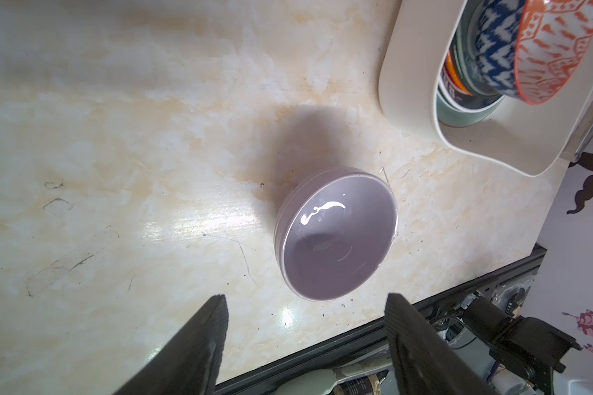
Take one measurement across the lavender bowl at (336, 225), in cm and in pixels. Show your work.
Physical span ≈ 11.0 cm
Opposite edges: (300, 296), (363, 171)
Span in pixels = √((363 − 300)² + (296 − 171)²) = 140 px
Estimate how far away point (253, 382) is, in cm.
29.7
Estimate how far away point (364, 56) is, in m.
0.222
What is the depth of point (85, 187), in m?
0.163
